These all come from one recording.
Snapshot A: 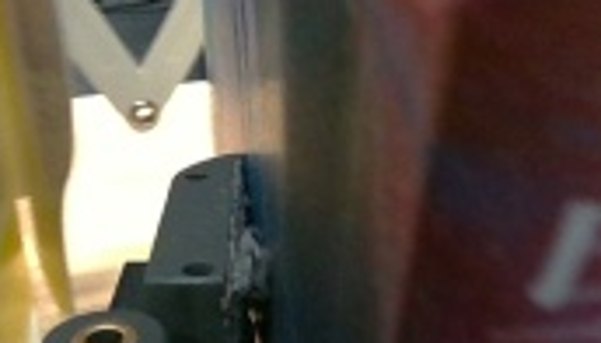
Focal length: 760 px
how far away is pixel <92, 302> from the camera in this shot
Roughly 23.4 centimetres.
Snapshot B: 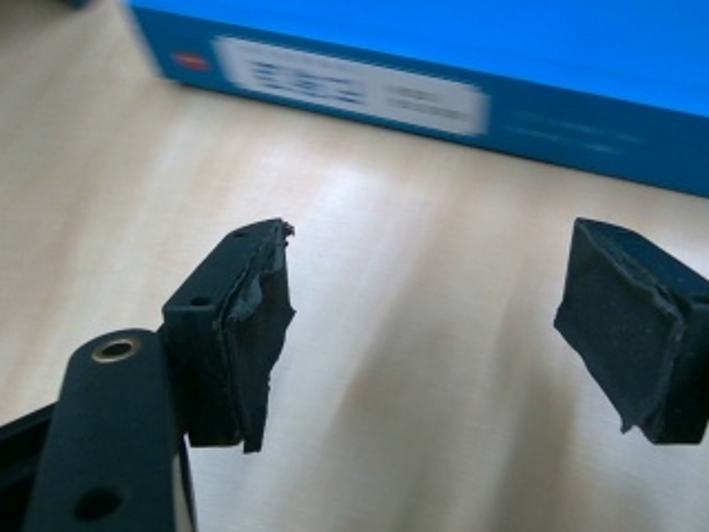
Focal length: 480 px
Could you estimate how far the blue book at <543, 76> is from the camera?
Roughly 11.6 centimetres.
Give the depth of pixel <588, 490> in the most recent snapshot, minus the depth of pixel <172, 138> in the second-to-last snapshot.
-22.0 centimetres.
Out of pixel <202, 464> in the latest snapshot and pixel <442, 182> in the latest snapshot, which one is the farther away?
Pixel <442, 182> in the latest snapshot.
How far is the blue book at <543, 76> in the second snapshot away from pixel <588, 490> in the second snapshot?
Roughly 9.8 centimetres.
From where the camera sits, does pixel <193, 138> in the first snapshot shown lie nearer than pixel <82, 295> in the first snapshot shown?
No.
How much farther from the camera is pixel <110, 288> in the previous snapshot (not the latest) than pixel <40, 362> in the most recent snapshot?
9.4 centimetres.
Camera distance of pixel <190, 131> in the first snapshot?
Roughly 32.5 centimetres.
